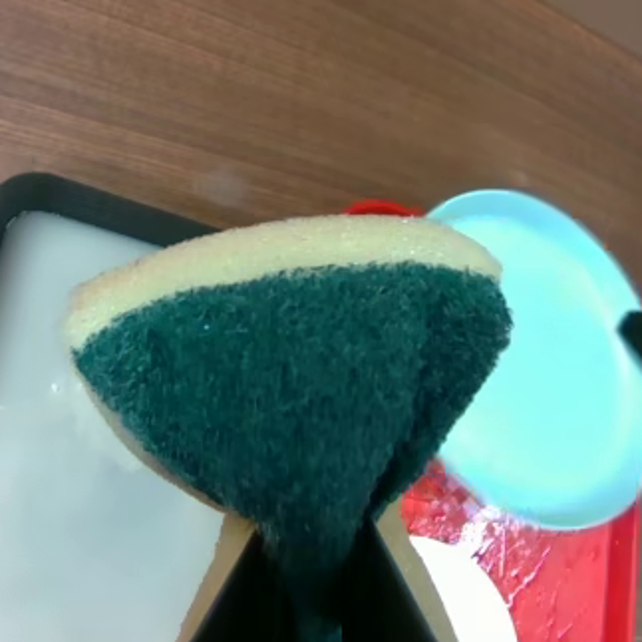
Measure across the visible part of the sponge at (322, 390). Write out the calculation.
Real span ≈ 4.7 cm
Endpoints: (193, 494), (489, 257)
Apparent span = √((489 − 193)² + (494 − 257)²) = 379 px
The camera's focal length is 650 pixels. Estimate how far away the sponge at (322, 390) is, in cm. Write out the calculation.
Distance = focal length × real span ÷ apparent span = 650 × 4.7 ÷ 379 = 8.1 cm
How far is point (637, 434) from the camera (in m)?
0.436
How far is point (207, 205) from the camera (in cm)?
39.2
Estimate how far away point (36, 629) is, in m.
0.319
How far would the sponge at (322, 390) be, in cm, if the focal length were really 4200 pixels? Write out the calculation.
Distance = focal length × real span ÷ apparent span = 4200 × 4.7 ÷ 379 = 52.1 cm
